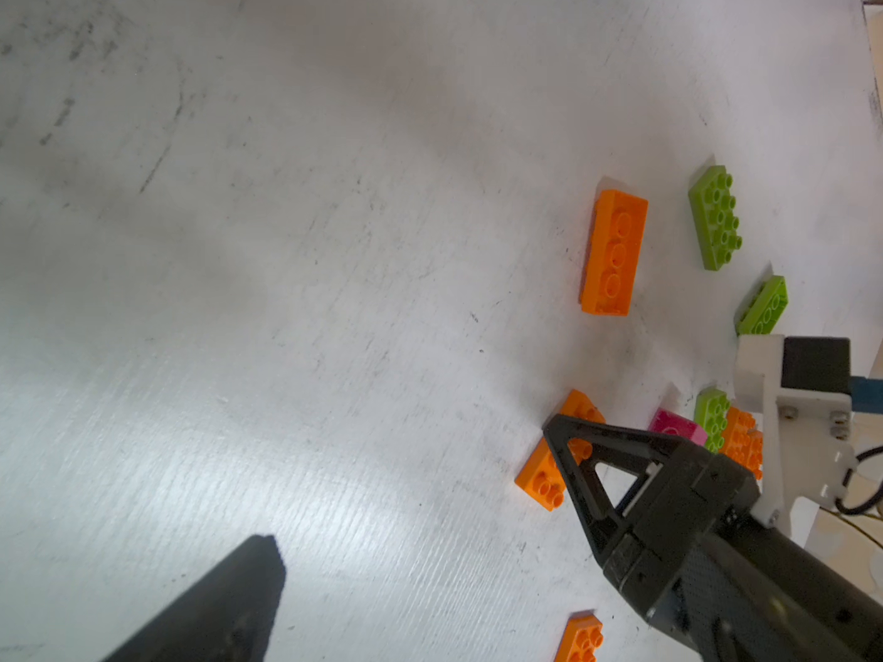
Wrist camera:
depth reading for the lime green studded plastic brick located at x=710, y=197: 28.0 cm
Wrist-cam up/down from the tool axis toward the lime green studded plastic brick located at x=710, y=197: up
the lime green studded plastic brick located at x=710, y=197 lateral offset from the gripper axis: right: 15.1 cm
